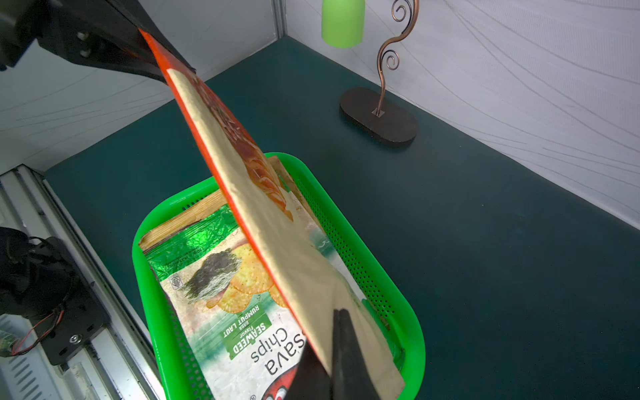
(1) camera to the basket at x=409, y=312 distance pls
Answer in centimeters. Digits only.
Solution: 28.7
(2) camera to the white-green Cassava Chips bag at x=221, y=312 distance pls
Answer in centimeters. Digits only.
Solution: 26.4
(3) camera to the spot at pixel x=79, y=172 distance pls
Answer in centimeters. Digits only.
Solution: 48.2
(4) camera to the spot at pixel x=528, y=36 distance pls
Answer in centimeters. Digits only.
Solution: 40.5
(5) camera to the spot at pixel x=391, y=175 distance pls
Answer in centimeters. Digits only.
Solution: 51.4
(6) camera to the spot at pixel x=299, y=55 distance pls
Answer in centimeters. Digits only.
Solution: 74.8
